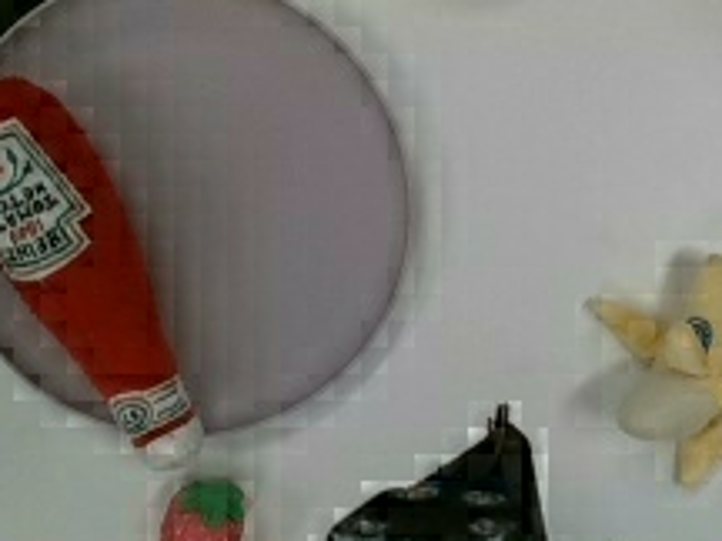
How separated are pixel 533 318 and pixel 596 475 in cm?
9.3

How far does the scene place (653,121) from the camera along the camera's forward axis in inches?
21.89

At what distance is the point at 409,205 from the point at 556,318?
102 mm

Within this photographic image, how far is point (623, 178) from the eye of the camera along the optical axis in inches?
21.93

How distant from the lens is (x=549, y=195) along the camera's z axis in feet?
1.841

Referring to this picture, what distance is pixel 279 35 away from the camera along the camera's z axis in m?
0.574

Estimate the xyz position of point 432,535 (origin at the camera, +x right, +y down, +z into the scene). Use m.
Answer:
(0.008, 0.031, 0.120)

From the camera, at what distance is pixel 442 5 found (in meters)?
0.569

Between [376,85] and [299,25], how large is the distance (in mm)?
54

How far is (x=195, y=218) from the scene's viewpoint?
0.575 m

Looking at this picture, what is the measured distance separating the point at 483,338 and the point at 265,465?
0.452 ft

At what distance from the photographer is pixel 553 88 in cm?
56.2

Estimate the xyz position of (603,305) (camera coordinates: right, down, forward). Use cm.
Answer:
(13.2, 1.9, 55.3)

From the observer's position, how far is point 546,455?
0.559m

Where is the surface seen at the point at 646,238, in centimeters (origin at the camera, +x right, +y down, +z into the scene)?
(15.7, -1.8, 55.5)

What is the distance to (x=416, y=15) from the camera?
1.872 feet

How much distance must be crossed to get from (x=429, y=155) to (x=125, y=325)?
0.184 m

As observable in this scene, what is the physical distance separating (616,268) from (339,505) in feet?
0.658
